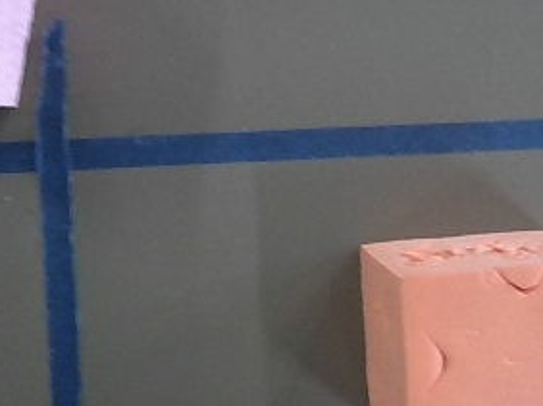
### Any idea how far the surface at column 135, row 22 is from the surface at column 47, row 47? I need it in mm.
26 millimetres.

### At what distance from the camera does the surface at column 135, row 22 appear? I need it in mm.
258 millimetres.

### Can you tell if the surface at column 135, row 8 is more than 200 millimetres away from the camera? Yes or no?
Yes.

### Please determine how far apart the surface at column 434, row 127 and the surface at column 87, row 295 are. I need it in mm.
115 millimetres.

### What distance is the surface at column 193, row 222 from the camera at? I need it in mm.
265 millimetres.

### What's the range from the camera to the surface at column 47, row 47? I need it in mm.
257 millimetres.

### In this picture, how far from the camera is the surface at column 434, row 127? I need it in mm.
268 millimetres.

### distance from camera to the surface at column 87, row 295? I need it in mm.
265 millimetres.

